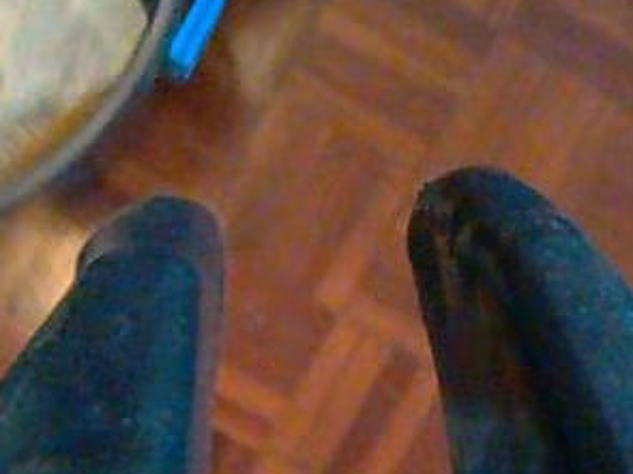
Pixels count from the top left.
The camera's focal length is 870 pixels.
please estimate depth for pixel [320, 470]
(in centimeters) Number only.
65.0

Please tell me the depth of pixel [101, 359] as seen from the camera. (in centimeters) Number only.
6.2

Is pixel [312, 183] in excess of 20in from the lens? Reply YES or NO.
YES

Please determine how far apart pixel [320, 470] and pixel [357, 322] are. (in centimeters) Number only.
11.7

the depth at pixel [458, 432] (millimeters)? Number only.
81

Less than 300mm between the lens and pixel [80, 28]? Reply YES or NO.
NO

